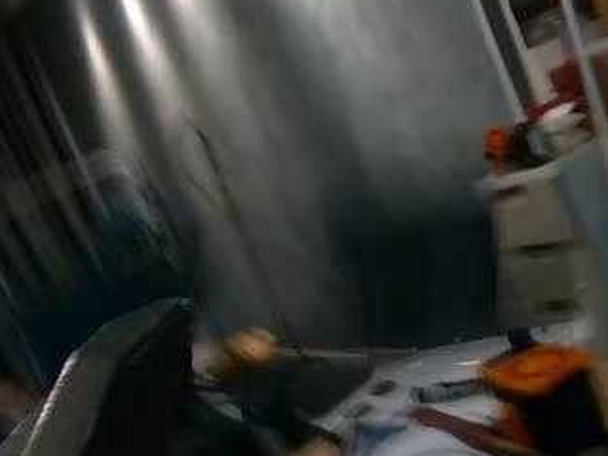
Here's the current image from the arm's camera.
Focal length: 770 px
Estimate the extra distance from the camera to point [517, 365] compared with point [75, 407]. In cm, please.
54.5

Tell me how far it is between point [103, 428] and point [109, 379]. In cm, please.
0.6

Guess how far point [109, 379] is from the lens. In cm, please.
8.3

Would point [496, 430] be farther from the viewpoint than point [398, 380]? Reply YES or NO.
NO.

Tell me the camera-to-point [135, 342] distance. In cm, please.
9.0

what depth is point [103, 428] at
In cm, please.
7.8

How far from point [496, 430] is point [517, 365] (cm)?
5.5

